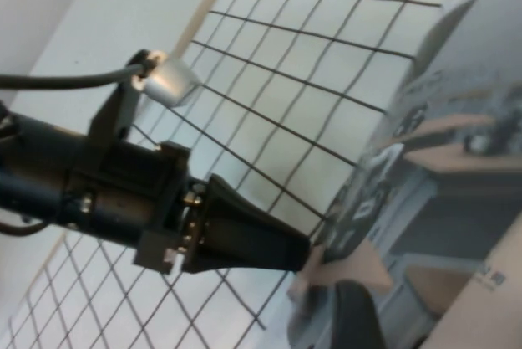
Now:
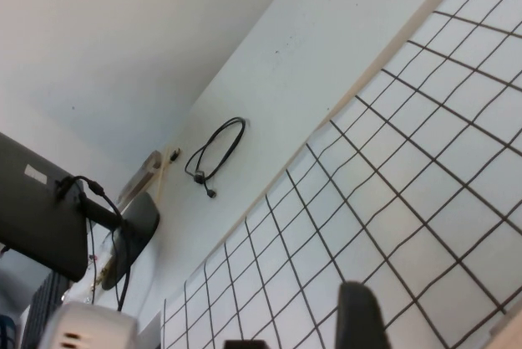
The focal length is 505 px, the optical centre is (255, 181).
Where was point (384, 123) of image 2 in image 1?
[183, 120]
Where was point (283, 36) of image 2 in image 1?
[82, 45]
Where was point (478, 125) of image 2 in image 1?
[258, 110]
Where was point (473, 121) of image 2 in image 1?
[254, 108]
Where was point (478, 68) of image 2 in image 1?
[253, 59]
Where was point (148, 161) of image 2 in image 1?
out of view
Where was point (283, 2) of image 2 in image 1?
[78, 11]
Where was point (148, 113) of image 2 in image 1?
out of view
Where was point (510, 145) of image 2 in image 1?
[283, 124]
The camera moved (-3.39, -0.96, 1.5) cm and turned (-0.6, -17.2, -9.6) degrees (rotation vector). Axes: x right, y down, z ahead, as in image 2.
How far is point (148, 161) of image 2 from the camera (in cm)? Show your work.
Same point in image 1: out of view, so can't triangulate
Depth ~ 109.6 cm
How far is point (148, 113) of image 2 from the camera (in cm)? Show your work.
Same point in image 1: out of view, so can't triangulate
Depth ~ 120.8 cm
